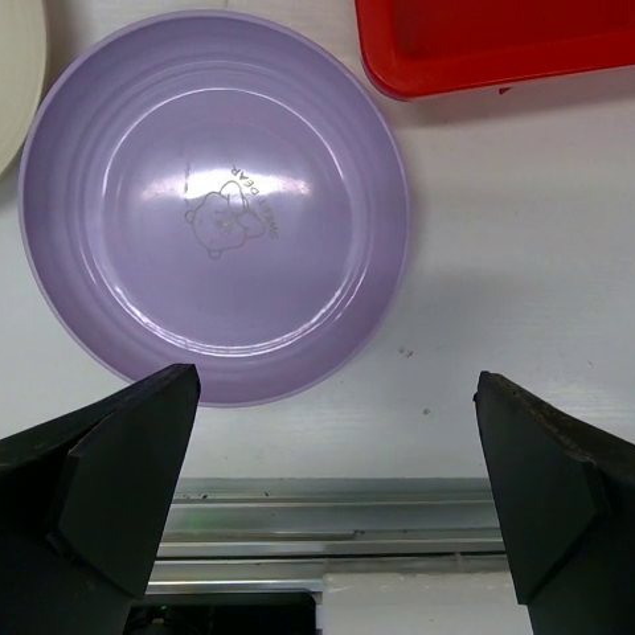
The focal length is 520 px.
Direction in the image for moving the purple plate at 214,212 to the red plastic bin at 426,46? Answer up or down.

Up.

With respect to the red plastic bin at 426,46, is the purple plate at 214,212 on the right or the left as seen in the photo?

Left.

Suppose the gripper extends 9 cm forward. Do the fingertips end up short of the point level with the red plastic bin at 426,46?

Yep.

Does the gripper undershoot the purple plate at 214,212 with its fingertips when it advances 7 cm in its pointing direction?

Yep.

